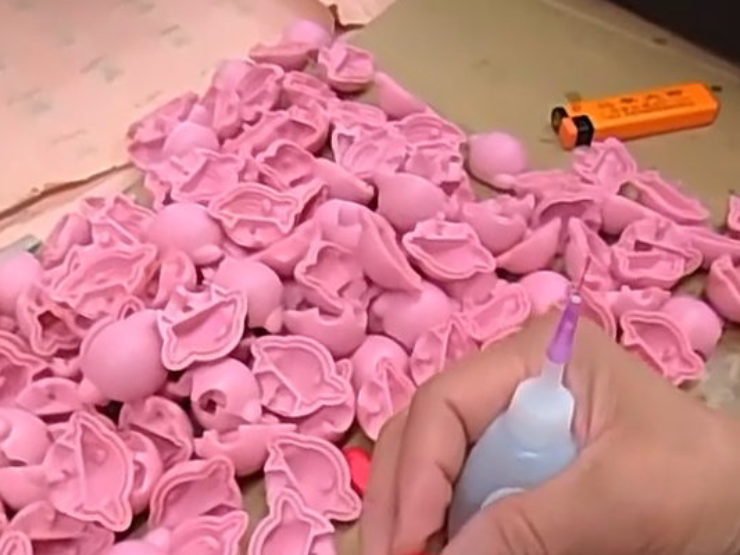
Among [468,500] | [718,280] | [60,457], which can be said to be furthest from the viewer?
[718,280]

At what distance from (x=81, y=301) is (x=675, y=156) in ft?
0.946

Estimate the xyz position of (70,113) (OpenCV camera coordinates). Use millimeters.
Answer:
(-148, -81, 468)

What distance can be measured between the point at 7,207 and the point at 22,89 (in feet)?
0.288

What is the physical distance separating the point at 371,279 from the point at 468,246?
1.76 inches

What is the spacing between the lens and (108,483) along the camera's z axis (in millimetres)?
307

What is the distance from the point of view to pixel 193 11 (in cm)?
52.8

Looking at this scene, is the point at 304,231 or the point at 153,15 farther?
the point at 153,15

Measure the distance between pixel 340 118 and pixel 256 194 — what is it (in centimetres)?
8.3

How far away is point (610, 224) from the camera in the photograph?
0.410 m

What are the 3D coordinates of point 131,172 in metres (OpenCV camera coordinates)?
(-0.110, -0.048, 0.435)

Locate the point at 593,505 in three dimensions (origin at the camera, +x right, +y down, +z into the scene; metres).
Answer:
(0.056, 0.058, 0.238)

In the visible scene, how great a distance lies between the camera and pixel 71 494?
29.5 cm

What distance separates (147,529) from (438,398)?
0.393ft

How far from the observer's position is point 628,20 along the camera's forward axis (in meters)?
0.536

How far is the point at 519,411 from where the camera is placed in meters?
0.249

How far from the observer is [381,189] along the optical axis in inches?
15.49

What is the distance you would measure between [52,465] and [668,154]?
0.318 m

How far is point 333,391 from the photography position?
1.100 ft

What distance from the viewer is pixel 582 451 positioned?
24.8 centimetres

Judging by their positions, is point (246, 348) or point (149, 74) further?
point (149, 74)

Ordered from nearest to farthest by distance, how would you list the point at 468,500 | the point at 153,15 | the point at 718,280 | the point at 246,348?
the point at 468,500
the point at 246,348
the point at 718,280
the point at 153,15
